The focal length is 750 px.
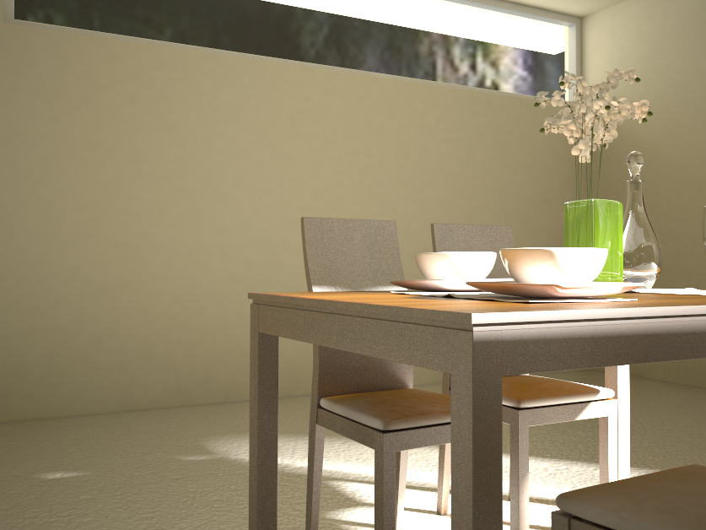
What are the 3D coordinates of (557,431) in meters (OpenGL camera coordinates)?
(1.07, -0.87, -3.93)

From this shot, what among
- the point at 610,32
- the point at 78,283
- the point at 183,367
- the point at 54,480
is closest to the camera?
the point at 54,480

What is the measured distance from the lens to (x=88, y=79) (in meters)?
4.35

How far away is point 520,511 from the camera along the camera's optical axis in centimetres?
221

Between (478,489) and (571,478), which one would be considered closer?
(478,489)

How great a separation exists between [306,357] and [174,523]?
98.1 inches

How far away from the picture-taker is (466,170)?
18.5 feet

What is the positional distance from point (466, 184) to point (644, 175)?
55.5 inches

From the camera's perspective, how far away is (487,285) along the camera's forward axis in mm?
1626

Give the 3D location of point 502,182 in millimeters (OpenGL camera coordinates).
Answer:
(1163, 641, -5791)

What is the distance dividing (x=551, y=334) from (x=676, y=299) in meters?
0.60

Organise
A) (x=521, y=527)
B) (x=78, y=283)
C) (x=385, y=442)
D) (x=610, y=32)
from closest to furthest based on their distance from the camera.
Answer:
(x=385, y=442)
(x=521, y=527)
(x=78, y=283)
(x=610, y=32)

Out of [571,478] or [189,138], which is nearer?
[571,478]

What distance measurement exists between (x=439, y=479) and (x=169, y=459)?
4.43 feet

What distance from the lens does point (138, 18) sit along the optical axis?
4593mm

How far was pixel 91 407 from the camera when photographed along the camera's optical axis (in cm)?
436

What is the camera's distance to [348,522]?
2.55m

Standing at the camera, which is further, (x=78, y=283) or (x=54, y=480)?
(x=78, y=283)

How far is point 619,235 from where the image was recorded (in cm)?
199

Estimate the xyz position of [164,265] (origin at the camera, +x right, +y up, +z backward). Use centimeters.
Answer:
(-114, 0, -455)

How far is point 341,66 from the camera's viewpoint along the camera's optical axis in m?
5.26

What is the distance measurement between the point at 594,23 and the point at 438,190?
2.15 metres

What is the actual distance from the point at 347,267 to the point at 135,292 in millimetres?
2459
